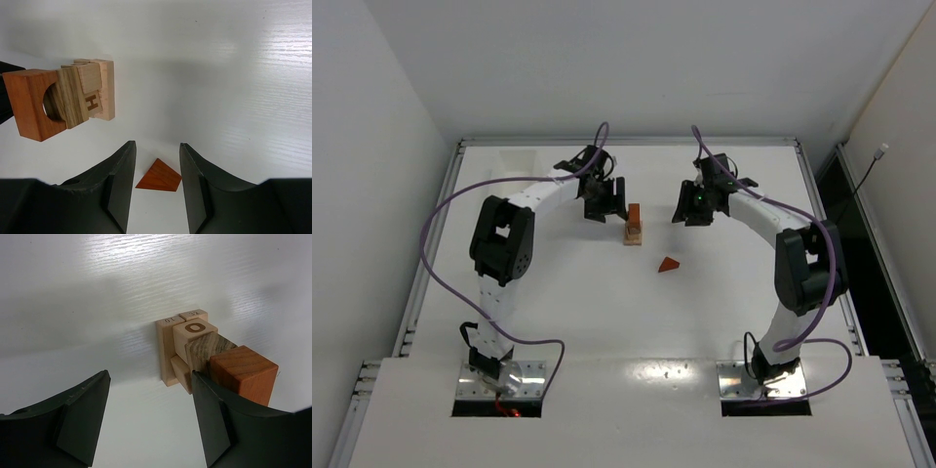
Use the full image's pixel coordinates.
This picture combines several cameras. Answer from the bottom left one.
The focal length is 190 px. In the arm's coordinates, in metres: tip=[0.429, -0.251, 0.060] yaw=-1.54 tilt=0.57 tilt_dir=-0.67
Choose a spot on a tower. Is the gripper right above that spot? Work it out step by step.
Tower: at (204, 351)
Spot straight below the gripper: (132, 350)
Offset right in the image ≈ 0.038 m
Offset up in the image ≈ 0.020 m
Image right, in the arm's axes = (cos(yaw), sin(yaw)) = (cos(-1.54), sin(-1.54)) = (0.031, -1.000)
Image up, in the arm's axes = (-sin(yaw), cos(yaw)) = (1.000, 0.031)
Move = offset right × image right + offset up × image up = 0.038 × (0.031, -1.000) + 0.020 × (1.000, 0.031) = (0.021, -0.037) m
Target = tip + move = (0.429, -0.251) + (0.021, -0.037) = (0.450, -0.288) m
Length of the move = √(0.021² + (-0.037)²) = 0.043 m
Lined up (within 0.02 m)? 0.043 ≥ 0.02, so no
